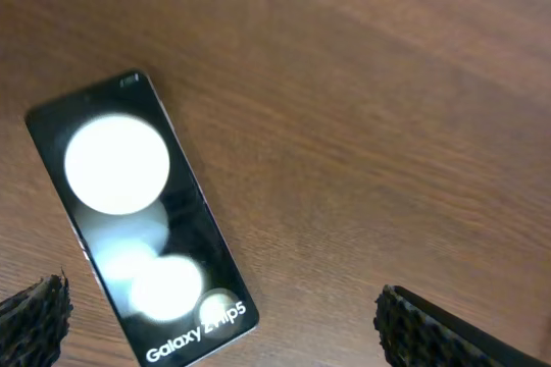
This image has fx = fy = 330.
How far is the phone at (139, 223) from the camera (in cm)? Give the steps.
Actual span ≈ 7.2 cm
Edges: (83, 249), (202, 194)
Span in the image = √((202 − 83)² + (249 − 194)²) = 131 px
Distance = focal length × actual span ÷ span in the image = 330 × 7.2 ÷ 131 = 18.1 cm
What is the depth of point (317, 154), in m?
0.218
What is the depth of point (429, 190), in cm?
22.9
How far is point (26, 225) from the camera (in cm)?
18.6
